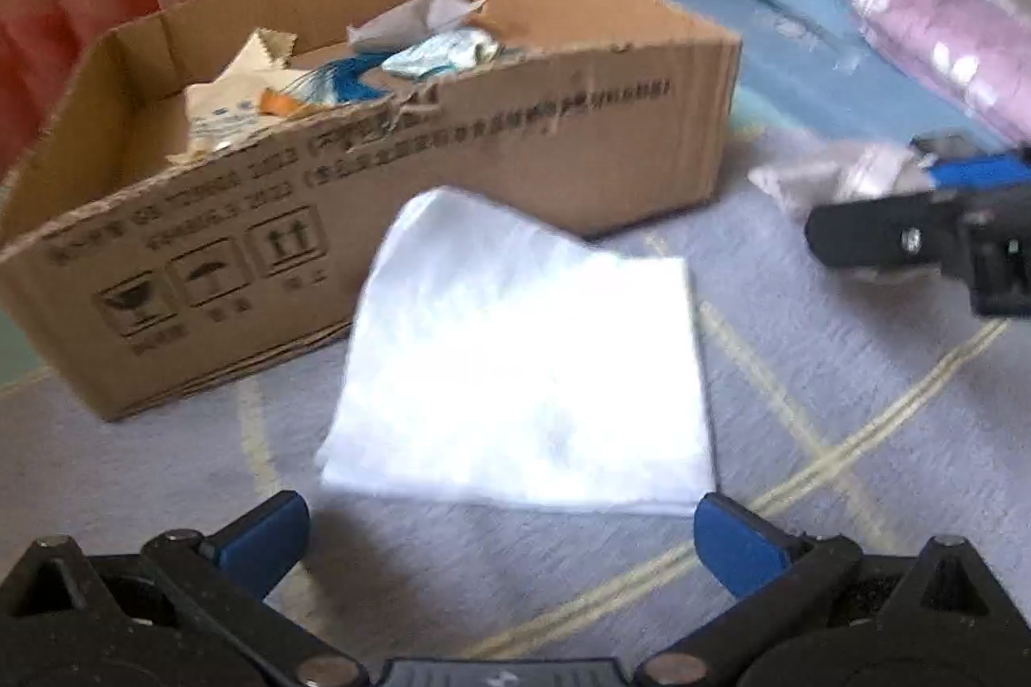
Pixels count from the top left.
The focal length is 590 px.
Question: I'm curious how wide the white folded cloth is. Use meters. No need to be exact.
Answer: Around 0.11m.

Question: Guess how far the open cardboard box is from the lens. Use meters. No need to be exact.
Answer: Around 0.17m.

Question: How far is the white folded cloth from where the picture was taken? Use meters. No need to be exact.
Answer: Around 0.17m.

